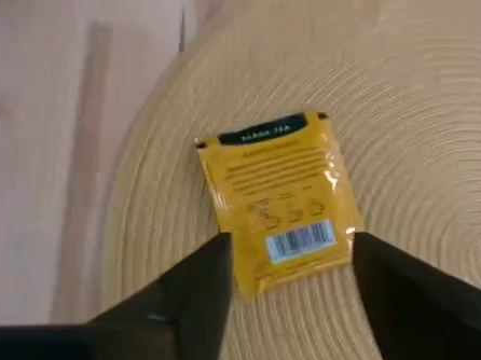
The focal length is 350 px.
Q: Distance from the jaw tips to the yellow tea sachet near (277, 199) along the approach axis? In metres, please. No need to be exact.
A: 0.05 m forward.
